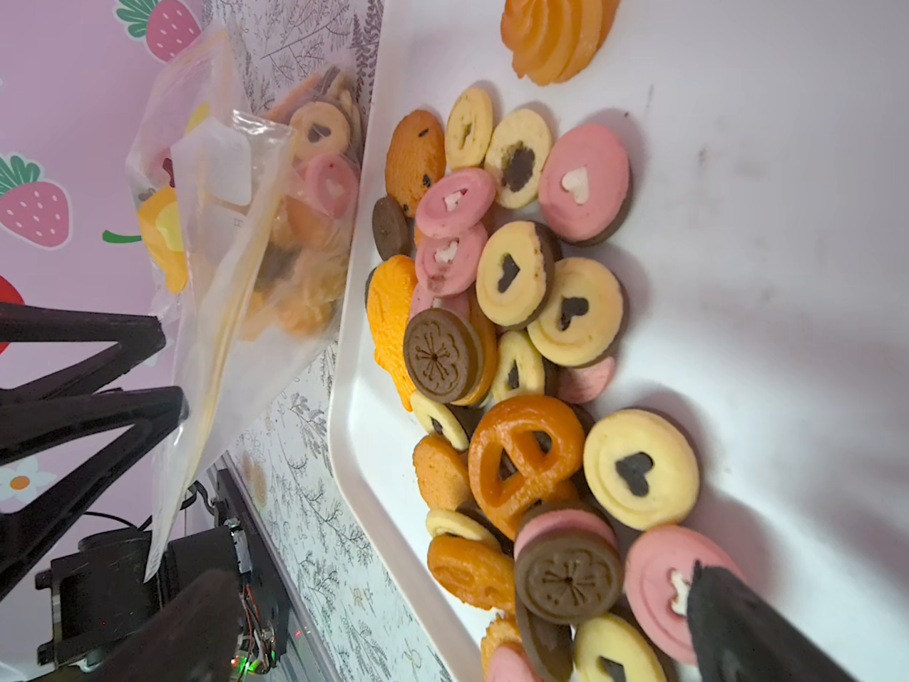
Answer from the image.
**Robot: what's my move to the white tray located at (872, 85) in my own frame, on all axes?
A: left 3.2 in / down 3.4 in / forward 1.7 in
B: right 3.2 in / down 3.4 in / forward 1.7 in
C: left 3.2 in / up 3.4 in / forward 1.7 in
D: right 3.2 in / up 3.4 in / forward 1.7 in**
D

